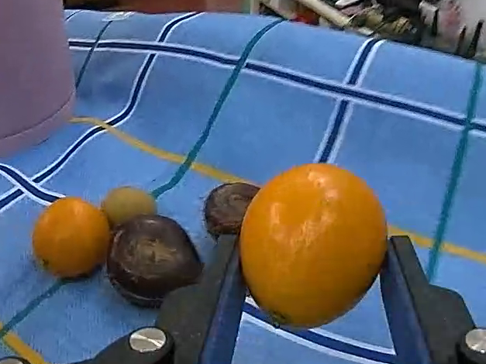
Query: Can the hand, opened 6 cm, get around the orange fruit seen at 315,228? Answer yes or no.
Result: yes
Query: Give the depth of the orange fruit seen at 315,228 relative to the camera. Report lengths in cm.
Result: The depth of the orange fruit seen at 315,228 is 10.4 cm.
